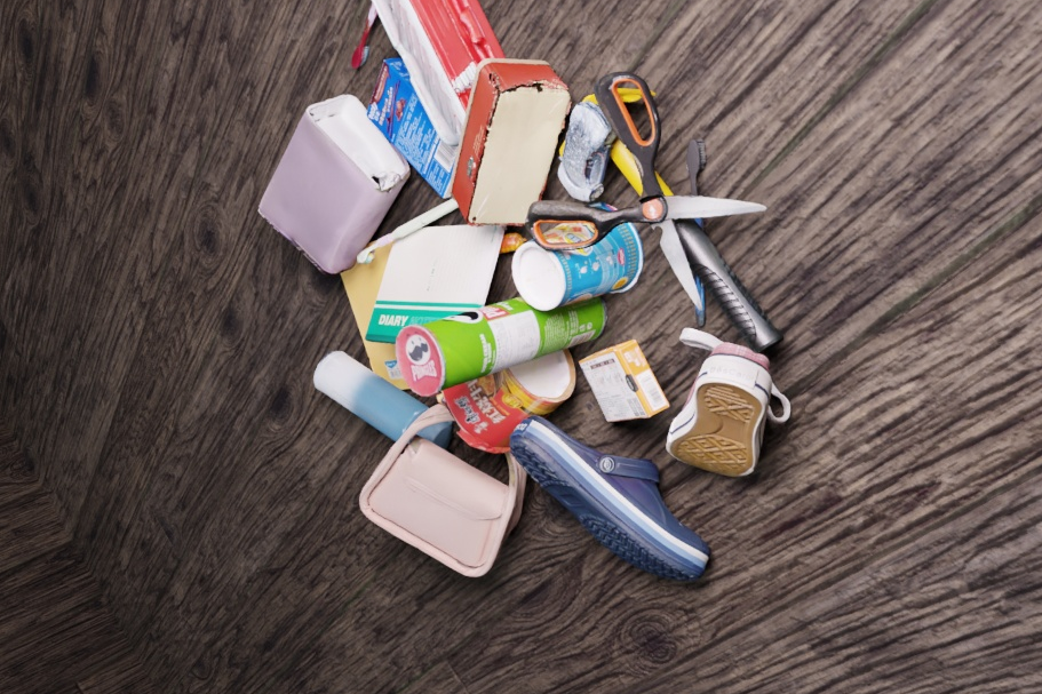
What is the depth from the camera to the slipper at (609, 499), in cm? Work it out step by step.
Edges: (528, 417), (698, 578)
Physical span across the view ≈ 25.4 cm
Apparent span = √((698 − 528)² + (578 − 417)²) = 234 px
Focal length ≈ 1050 px
Distance from the camera = focal length × physical span / apparent span = 1050 × 25.4 / 234 = 114.0 cm
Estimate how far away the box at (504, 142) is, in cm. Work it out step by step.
Edges: (530, 60), (492, 225)
Physical span across the view ≈ 17.4 cm
Apparent span = √((530 − 492)² + (225 − 60)²) = 169 px
Distance from the camera = focal length × physical span / apparent span = 1050 × 17.4 / 169 = 108.1 cm
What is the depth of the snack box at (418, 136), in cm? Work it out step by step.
Edges: (378, 77), (450, 193)
Physical span across the view ≈ 15.9 cm
Apparent span = √((450 − 378)² + (193 − 77)²) = 137 px
Distance from the camera = focal length × physical span / apparent span = 1050 × 15.9 / 137 = 121.9 cm
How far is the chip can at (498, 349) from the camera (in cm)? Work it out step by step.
Edges: (398, 368), (601, 299)
Physical span across the view ≈ 22.0 cm
Apparent span = √((601 − 398)² + (368 − 299)²) = 214 px
Distance from the camera = focal length × physical span / apparent span = 1050 × 22.0 / 214 = 107.9 cm
